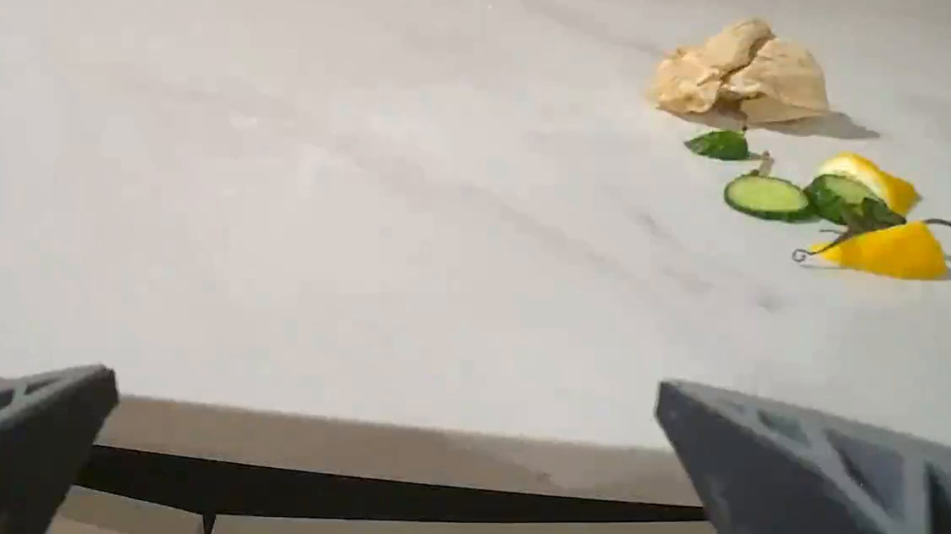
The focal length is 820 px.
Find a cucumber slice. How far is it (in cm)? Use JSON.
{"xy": [757, 195], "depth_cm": 26.8}
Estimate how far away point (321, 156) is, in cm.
28.8
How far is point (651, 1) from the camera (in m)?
0.59
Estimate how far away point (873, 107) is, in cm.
37.7
